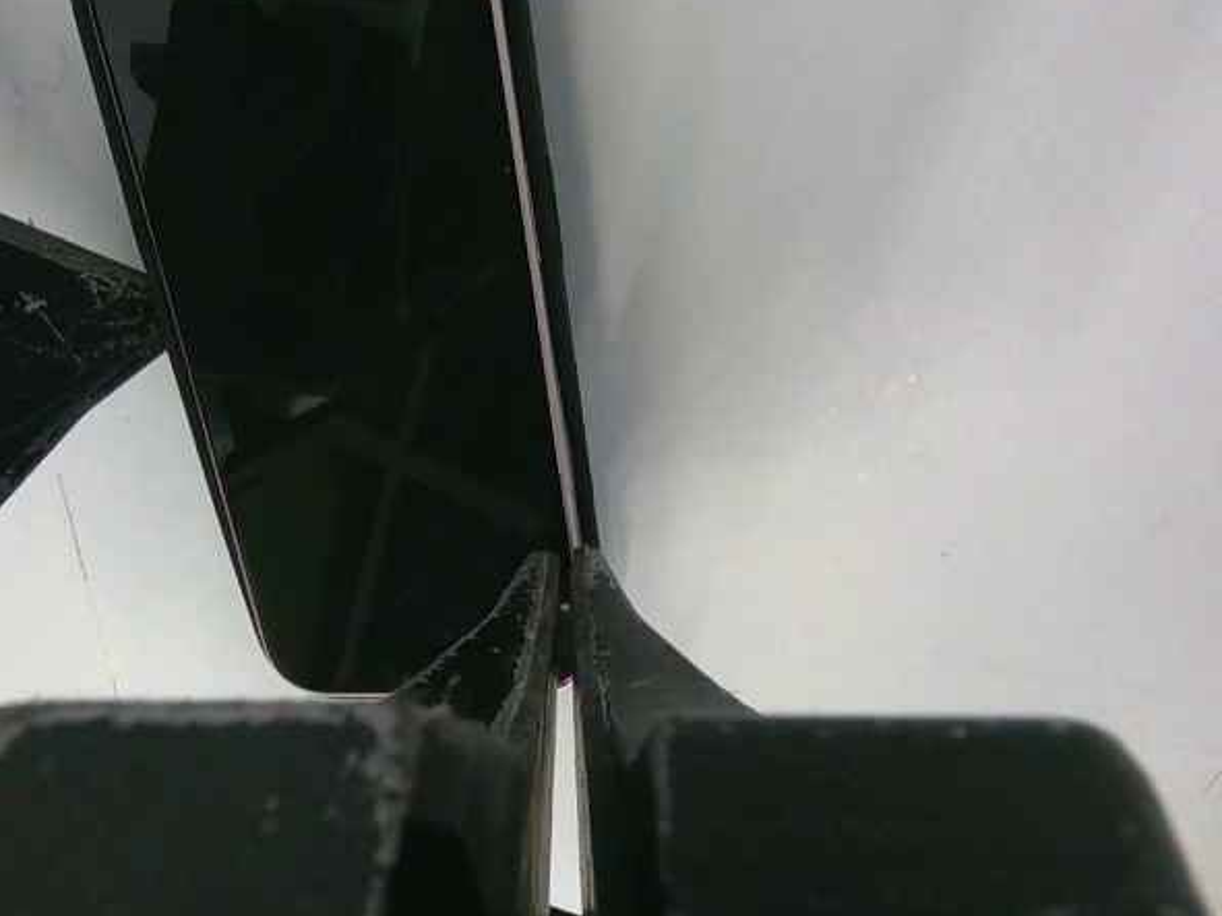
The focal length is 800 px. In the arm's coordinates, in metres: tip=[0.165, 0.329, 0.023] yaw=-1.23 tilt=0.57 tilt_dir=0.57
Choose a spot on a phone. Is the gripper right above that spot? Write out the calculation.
Phone: at (327, 141)
Going straight down, the gripper lands at: (555, 545)
Offset right in the picture ≈ -0.038 m
Offset up in the picture ≈ 0.073 m
Picture right, in the arm's axes = (cos(yaw), sin(yaw)) = (cos(-1.23), sin(-1.23)) = (0.334, -0.942)
Picture up, in the arm's axes = (-sin(yaw), cos(yaw)) = (0.942, 0.334)
Move = offset right × picture right + offset up × picture up = -0.038 × (0.334, -0.942) + 0.073 × (0.942, 0.334) = (0.056, 0.060) m
Target = tip + move = (0.165, 0.329) + (0.056, 0.060) = (0.221, 0.389) m
Distance to move = √(0.056² + 0.060²) = 0.082 m
Lined up (within 0.02 m)? 0.082 ≥ 0.02, so no
